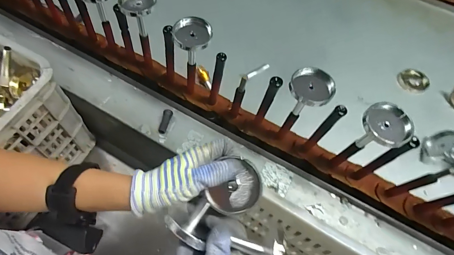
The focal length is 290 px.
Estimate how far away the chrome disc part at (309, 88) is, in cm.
45.8
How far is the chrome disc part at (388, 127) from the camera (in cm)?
42.8
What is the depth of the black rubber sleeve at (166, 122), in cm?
61.4
